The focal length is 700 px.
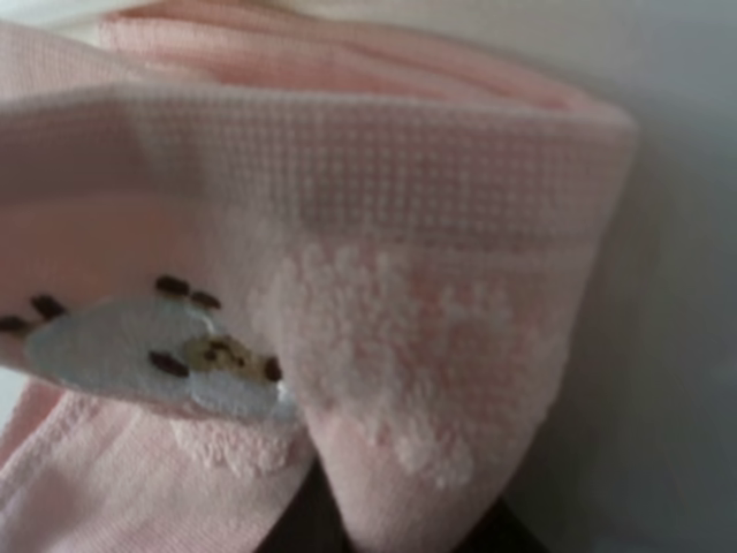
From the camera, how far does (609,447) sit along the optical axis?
0.350 feet

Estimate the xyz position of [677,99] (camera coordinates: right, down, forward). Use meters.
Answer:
(0.038, -0.022, 0.088)

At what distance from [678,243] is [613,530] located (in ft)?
0.153

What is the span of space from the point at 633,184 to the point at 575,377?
0.099ft

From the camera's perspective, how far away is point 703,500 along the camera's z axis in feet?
0.329

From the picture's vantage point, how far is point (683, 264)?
94 millimetres

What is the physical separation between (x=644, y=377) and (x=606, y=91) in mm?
40

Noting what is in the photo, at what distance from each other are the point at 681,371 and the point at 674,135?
3.2 centimetres

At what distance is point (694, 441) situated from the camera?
9.9 cm

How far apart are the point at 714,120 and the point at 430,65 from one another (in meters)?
0.039

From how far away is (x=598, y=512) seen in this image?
11.1 centimetres

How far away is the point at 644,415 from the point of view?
0.102m

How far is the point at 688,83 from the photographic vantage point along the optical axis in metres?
0.086

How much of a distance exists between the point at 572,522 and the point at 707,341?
0.126 feet

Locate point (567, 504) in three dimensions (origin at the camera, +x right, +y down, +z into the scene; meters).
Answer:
(0.031, 0.036, 0.113)

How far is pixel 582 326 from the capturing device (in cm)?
10.3

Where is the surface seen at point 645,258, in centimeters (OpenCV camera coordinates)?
(3.7, -0.3, 9.6)

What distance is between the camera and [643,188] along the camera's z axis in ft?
0.307
